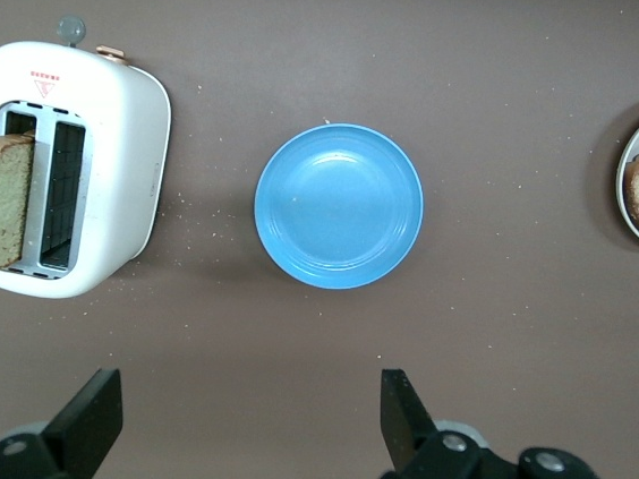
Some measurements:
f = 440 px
Operator: If the toaster slid a bit rightward in the camera's view, would the room between it and the gripper become smaller or larger?
A. larger
B. smaller
Robot: B
Operator: If the arm reached for the image centre instead of the toaster, which way would it be off from the toaster, left or right?
A. left
B. right
Robot: B
